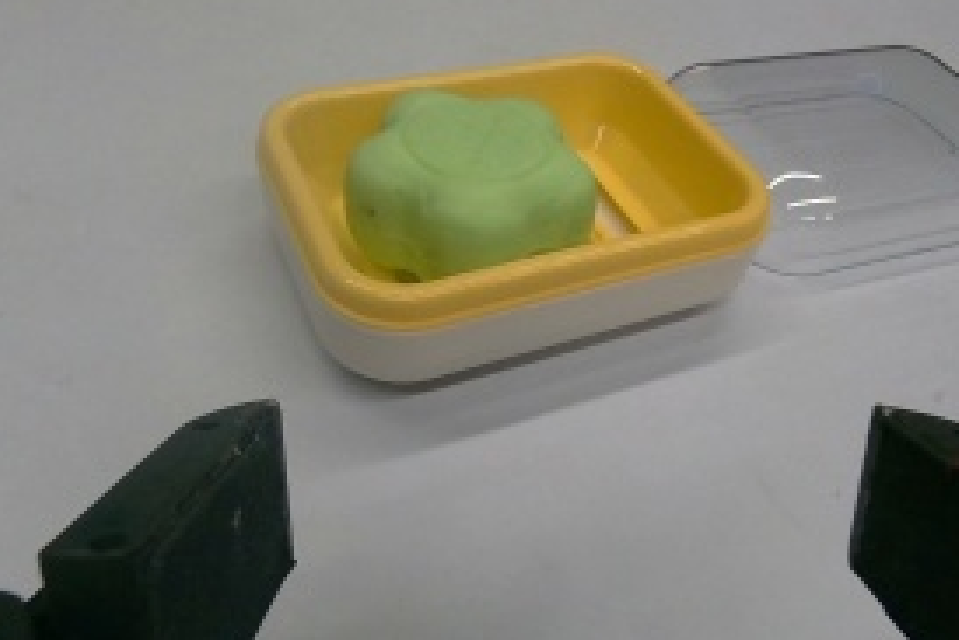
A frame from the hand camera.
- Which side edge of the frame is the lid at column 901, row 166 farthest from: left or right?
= left
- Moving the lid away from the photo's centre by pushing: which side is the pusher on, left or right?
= left
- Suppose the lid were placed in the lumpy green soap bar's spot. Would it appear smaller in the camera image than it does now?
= no
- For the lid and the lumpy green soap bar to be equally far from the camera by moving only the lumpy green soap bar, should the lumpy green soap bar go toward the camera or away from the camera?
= away from the camera
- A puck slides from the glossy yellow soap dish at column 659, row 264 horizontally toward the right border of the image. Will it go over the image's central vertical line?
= no
